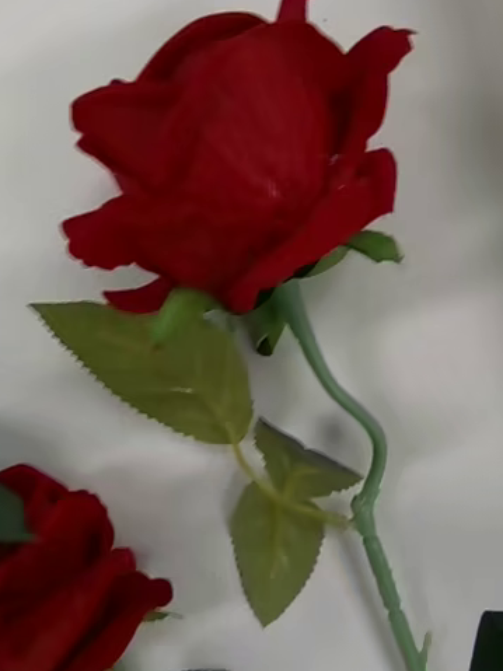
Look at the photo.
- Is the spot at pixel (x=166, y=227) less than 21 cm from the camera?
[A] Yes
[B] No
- [A] Yes
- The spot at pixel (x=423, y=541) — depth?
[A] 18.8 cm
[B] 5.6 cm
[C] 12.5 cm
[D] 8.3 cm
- [A] 18.8 cm
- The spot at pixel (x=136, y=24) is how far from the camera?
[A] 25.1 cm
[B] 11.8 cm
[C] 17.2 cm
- [C] 17.2 cm
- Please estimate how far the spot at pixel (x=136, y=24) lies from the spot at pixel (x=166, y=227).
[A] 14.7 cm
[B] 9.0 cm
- [B] 9.0 cm
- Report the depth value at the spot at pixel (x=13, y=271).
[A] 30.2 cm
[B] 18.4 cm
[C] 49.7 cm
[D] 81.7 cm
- [B] 18.4 cm
